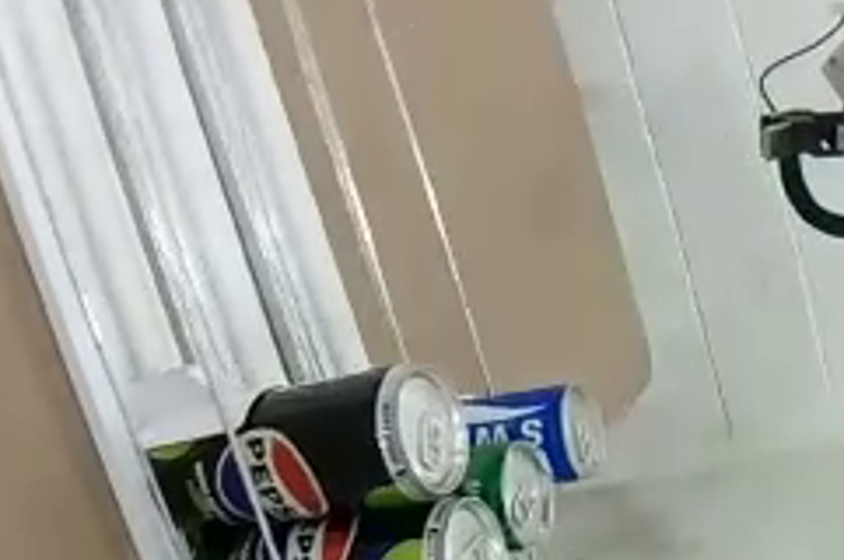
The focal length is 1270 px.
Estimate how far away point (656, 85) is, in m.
2.04
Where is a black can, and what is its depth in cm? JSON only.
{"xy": [323, 446], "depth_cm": 49.5}
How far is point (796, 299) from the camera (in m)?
2.09
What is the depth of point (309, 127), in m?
0.72
